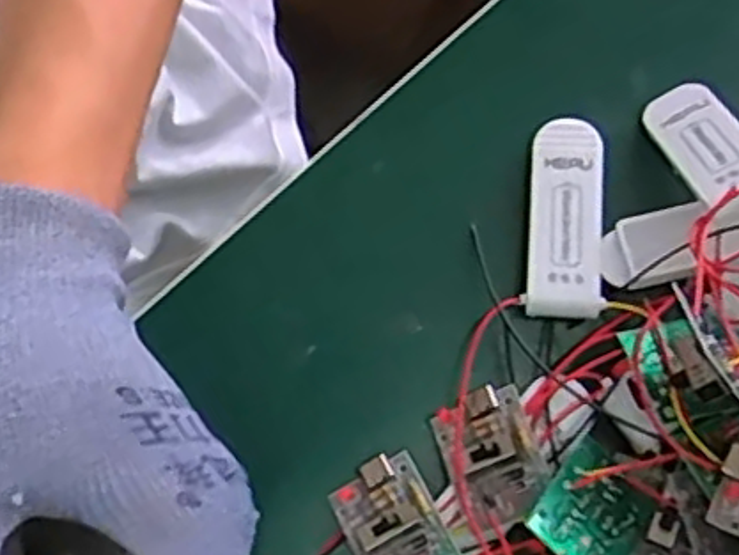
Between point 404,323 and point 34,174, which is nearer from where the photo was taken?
point 34,174

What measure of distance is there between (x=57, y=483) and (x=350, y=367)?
101 mm

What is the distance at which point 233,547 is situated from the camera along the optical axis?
223 mm

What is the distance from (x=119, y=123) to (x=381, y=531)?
133 millimetres

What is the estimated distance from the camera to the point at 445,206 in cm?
29.7

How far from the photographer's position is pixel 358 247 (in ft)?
0.96

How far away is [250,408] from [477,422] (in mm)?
65

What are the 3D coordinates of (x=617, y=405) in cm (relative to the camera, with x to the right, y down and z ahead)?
(6.5, 3.4, 26.8)

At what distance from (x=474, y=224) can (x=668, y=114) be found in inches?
2.47

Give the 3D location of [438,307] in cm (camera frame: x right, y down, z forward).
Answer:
(2.0, 0.9, 28.8)

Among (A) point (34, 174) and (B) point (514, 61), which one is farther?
(B) point (514, 61)

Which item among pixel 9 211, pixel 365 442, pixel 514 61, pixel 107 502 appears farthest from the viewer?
pixel 514 61

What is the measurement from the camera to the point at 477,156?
11.90 inches

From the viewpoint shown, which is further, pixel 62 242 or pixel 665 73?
pixel 665 73

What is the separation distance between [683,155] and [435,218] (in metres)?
0.07

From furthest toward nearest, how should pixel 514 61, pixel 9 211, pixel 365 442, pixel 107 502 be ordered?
pixel 514 61, pixel 365 442, pixel 9 211, pixel 107 502

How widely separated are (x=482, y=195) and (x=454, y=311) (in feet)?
0.12

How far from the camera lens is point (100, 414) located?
0.710 ft

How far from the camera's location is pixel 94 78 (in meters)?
0.27

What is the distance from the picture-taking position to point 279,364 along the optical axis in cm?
28.6

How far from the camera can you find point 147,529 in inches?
8.06

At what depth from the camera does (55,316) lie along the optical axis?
227 millimetres

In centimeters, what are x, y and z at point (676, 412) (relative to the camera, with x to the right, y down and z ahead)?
(7.5, 3.3, 24.8)
